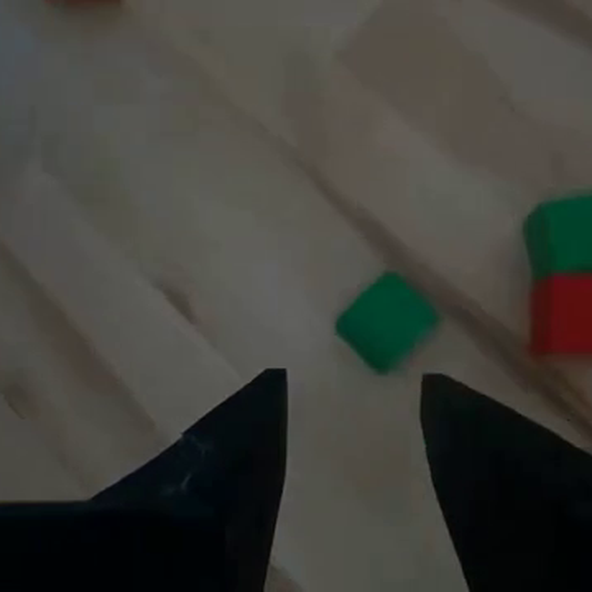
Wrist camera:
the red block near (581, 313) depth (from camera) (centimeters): 20.2
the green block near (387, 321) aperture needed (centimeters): 3.7
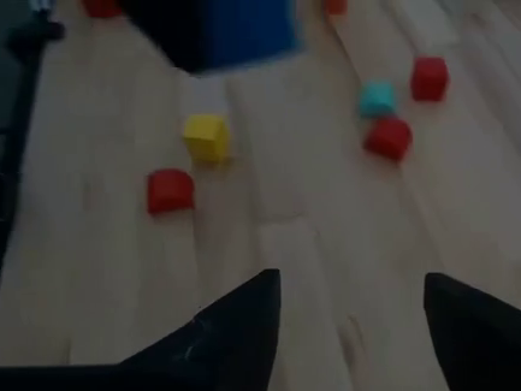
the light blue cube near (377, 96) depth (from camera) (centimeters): 37.6
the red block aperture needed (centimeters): 3.8
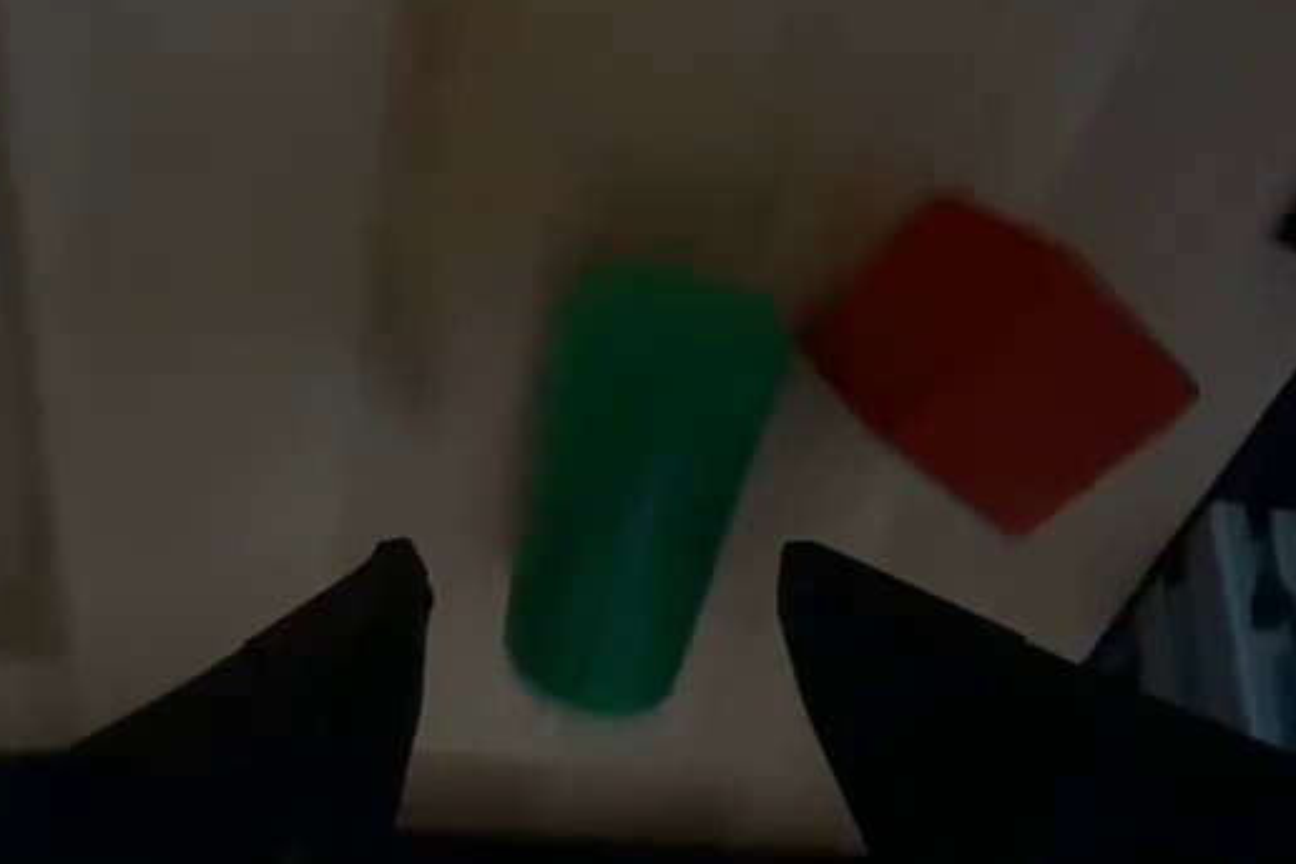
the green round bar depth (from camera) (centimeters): 10.3
